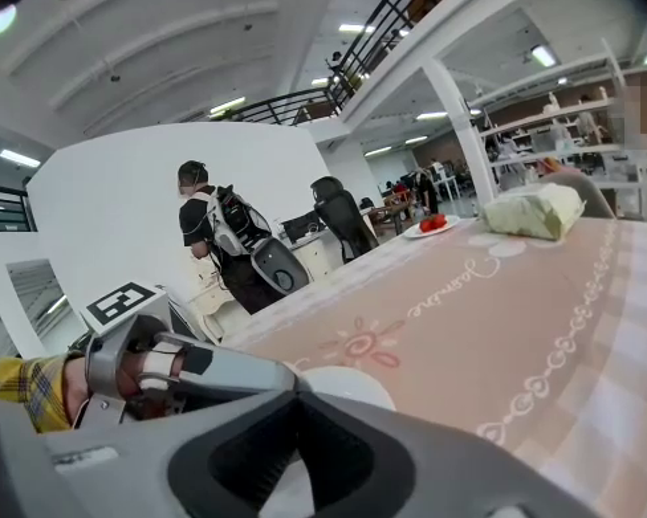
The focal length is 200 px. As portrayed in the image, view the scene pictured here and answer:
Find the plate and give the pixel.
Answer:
[338,388]

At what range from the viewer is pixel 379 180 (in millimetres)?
4890

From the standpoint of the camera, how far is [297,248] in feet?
5.95

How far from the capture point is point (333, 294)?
0.40 metres

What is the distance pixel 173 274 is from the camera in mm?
1756

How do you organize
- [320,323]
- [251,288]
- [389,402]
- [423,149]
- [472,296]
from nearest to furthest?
[389,402]
[472,296]
[320,323]
[251,288]
[423,149]

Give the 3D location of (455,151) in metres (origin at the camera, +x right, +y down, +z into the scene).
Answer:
(2.971, -2.455, 3.985)

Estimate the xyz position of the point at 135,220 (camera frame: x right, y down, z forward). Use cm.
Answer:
(-193.8, -48.0, 158.9)

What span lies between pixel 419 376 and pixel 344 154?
5223 millimetres

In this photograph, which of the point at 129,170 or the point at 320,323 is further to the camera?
the point at 129,170

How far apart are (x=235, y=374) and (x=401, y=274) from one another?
1.038ft

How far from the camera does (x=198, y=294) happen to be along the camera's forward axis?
5.864ft

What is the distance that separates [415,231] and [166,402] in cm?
60.1

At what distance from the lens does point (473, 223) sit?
1.401 feet

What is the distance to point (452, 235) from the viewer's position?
0.42 meters

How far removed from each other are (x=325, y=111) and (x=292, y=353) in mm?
5106

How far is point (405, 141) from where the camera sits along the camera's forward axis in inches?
180.22
